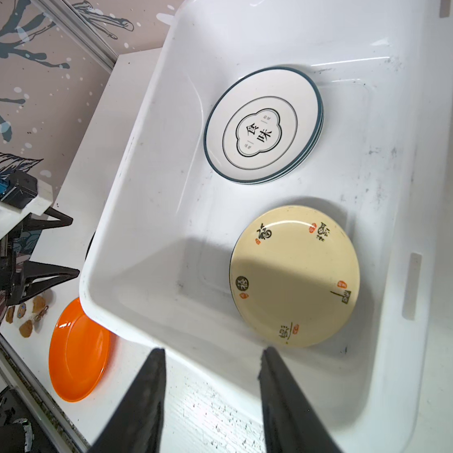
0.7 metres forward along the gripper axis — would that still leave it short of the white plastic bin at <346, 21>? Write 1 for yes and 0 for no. 0
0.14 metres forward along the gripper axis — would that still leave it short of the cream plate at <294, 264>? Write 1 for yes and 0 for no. 1
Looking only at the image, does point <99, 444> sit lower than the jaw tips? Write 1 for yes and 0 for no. 1.
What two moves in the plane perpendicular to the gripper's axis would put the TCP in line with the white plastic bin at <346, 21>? Right 6.8 inches, up 4.8 inches.
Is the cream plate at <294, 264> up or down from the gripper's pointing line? Down.
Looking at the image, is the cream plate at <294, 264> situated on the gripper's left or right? Right.
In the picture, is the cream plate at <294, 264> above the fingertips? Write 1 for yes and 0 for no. 1.
